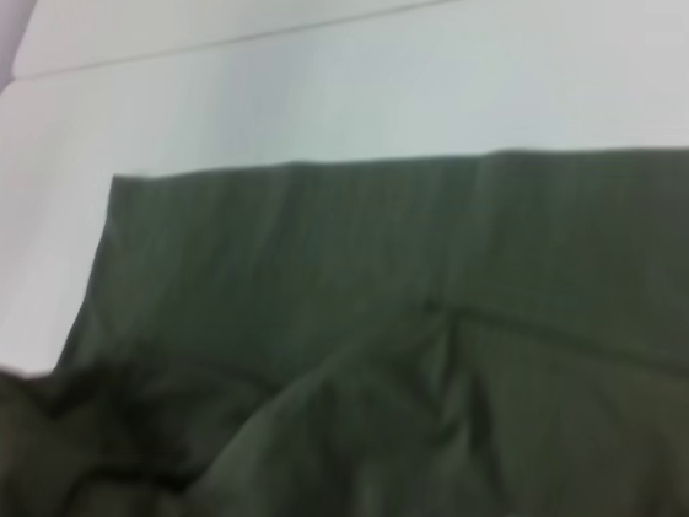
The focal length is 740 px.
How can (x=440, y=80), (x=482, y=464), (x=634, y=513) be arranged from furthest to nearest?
(x=440, y=80), (x=482, y=464), (x=634, y=513)

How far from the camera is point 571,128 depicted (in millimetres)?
384

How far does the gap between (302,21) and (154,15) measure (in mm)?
218

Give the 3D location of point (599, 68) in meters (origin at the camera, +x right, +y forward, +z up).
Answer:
(0.132, 0.387, 0.098)

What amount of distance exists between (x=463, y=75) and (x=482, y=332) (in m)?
0.160

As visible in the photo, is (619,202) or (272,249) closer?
(619,202)

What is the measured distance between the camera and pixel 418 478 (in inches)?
14.54

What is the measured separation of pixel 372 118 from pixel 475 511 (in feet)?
0.814

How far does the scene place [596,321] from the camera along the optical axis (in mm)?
343

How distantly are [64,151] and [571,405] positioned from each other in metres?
0.567

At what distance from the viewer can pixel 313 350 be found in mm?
444

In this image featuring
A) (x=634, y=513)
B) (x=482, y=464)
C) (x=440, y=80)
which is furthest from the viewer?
(x=440, y=80)

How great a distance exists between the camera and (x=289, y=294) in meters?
0.473

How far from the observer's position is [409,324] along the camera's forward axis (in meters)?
0.407

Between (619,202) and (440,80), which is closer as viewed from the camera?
(619,202)

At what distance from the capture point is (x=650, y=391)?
1.041 feet

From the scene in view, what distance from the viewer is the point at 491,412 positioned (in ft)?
1.176

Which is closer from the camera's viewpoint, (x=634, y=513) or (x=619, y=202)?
(x=634, y=513)

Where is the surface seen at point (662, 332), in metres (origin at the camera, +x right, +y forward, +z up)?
(0.136, 0.323, -0.032)

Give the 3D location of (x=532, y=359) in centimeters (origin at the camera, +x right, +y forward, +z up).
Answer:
(8.9, 35.6, -4.8)

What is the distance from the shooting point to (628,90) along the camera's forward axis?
373 millimetres

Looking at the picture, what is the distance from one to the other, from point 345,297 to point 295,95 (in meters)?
0.171

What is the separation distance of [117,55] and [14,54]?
0.883ft
